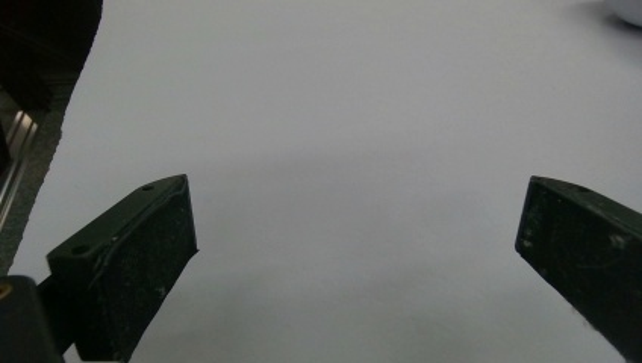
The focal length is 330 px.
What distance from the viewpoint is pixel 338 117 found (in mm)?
209

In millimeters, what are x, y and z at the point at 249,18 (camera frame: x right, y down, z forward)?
(-62, -139, 279)

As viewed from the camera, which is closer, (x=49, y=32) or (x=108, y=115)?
(x=108, y=115)

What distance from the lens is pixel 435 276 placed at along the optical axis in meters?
0.149

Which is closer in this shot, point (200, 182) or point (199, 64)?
point (200, 182)

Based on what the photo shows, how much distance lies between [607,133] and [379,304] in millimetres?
184

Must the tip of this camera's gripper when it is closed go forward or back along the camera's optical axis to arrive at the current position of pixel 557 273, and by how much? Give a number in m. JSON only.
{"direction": "back", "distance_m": 0.029}

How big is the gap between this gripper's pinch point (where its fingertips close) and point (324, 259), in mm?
55

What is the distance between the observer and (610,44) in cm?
26.1

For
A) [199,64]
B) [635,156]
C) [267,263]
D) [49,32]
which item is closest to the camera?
[267,263]

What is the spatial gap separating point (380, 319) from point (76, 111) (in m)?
0.221

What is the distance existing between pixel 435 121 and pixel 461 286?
105 mm

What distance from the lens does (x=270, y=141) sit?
197mm

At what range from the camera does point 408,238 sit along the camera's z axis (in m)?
0.160

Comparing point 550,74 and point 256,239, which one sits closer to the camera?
point 256,239

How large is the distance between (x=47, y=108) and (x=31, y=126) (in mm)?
123

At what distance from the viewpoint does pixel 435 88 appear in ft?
0.744

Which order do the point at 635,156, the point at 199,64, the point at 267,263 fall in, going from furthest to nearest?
1. the point at 199,64
2. the point at 635,156
3. the point at 267,263

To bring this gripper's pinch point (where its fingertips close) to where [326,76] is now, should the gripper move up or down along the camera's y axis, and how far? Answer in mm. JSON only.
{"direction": "up", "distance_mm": 77}

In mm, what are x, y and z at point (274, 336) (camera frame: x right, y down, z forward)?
(-19, 63, 134)

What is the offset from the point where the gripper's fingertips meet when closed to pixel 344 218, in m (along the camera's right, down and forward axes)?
(0.002, 0.017, 0.055)

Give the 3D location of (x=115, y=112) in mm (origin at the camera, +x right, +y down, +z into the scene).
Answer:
(-132, -44, 209)

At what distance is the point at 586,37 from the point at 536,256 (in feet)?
0.904

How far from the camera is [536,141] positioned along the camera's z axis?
0.648 feet

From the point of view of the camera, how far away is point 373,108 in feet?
0.704

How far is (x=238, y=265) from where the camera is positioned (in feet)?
0.497

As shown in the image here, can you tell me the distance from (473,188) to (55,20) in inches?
60.94
